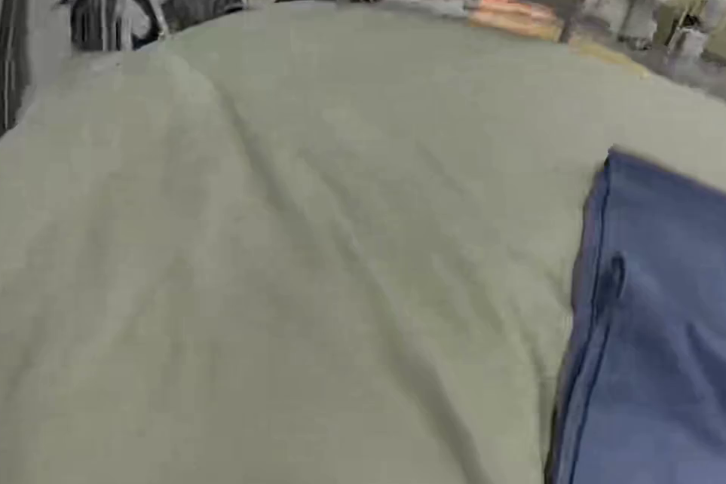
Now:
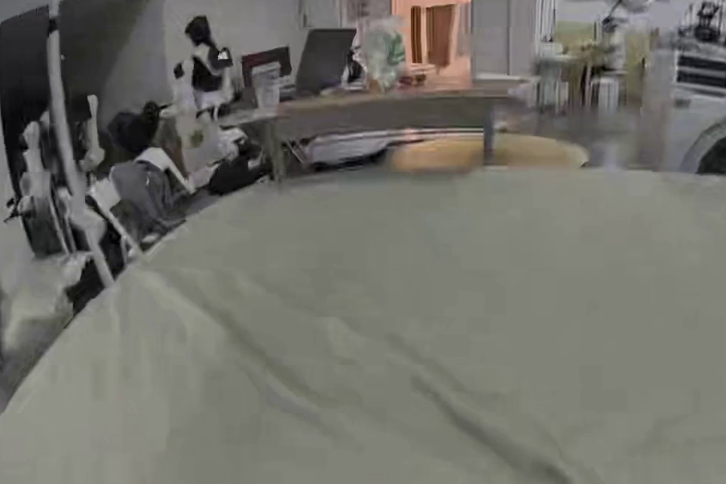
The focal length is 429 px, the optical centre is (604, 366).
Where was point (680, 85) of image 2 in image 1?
out of view
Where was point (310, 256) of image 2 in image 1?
[341, 54]
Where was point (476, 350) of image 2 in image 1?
[497, 165]
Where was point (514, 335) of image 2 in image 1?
[550, 166]
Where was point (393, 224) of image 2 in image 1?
[444, 51]
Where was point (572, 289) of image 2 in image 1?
[631, 153]
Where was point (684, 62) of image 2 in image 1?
out of view
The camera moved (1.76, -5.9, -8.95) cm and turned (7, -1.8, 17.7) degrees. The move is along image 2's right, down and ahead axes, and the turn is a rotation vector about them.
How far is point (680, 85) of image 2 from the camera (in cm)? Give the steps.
In image 1: out of view, so can't triangulate
Estimated depth: about 104.8 cm
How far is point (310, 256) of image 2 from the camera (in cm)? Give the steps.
In image 1: (341, 54)
Lens distortion: too large to triangulate
Estimated depth: about 48.0 cm
